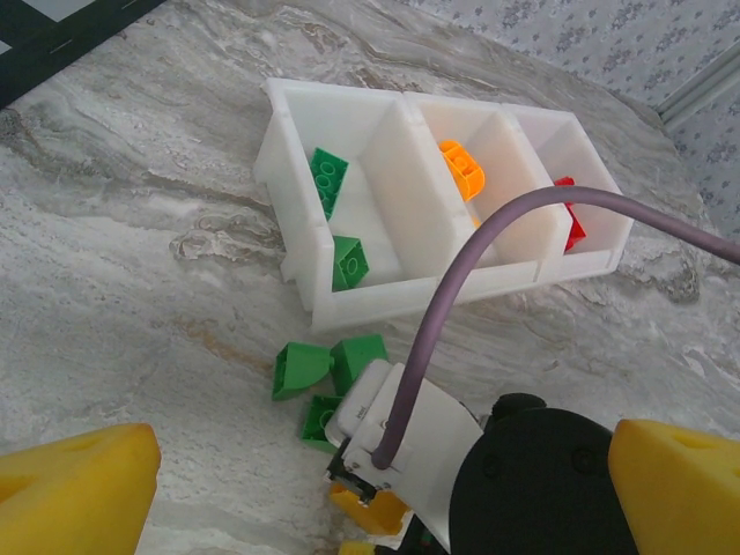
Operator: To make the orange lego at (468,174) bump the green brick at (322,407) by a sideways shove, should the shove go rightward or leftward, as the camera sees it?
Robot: Leftward
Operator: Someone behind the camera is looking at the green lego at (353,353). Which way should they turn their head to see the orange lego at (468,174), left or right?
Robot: Right
